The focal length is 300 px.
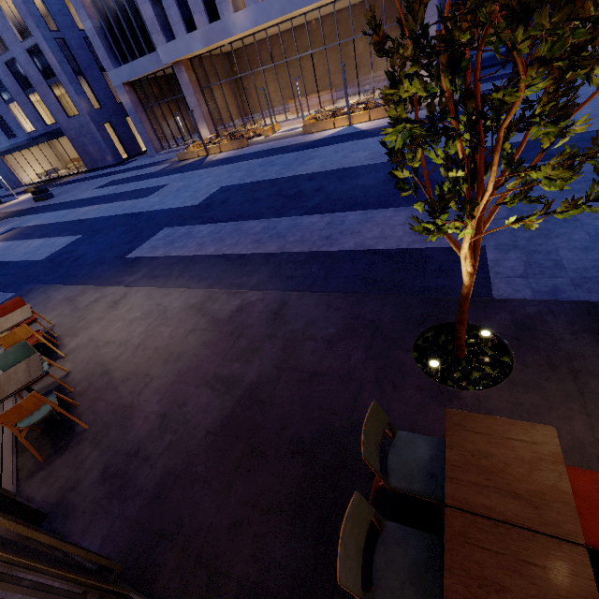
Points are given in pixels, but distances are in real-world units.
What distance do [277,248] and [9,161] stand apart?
5094 centimetres

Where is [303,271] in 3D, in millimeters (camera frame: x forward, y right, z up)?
(6367, 90, 587)

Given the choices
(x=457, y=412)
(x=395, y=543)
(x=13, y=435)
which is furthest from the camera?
(x=13, y=435)

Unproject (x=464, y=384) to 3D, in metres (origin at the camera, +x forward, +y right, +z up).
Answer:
(3.23, 1.78, -0.91)

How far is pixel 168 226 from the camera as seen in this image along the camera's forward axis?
36.6 ft

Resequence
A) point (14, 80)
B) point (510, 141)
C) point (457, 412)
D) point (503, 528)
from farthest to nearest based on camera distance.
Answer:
point (14, 80), point (510, 141), point (457, 412), point (503, 528)

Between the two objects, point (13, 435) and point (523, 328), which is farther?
point (13, 435)

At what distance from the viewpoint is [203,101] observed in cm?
2544

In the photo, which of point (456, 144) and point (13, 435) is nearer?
point (456, 144)

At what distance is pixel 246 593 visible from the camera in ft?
7.45

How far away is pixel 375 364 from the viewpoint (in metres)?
3.60

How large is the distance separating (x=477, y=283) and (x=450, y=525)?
4.02 meters

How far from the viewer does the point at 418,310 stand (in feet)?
13.5

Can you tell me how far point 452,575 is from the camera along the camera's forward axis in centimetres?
154

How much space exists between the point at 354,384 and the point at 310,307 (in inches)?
63.4

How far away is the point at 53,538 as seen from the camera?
1908 millimetres

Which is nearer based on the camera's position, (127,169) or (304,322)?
(304,322)

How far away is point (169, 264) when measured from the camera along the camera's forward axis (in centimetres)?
839

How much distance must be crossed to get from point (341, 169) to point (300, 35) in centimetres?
2222

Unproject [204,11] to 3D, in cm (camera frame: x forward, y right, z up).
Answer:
(1978, -627, 1901)

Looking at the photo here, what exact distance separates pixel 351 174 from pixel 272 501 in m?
10.2

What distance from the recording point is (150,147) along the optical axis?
29.3 metres

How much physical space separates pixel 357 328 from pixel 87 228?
1482 cm
